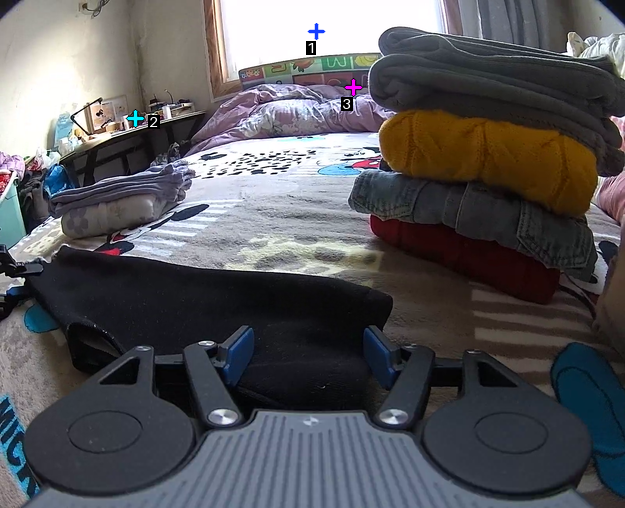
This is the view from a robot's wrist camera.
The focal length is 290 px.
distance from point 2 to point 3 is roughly 150 cm
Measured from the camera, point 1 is 131 cm away.
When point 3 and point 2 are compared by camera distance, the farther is point 2.
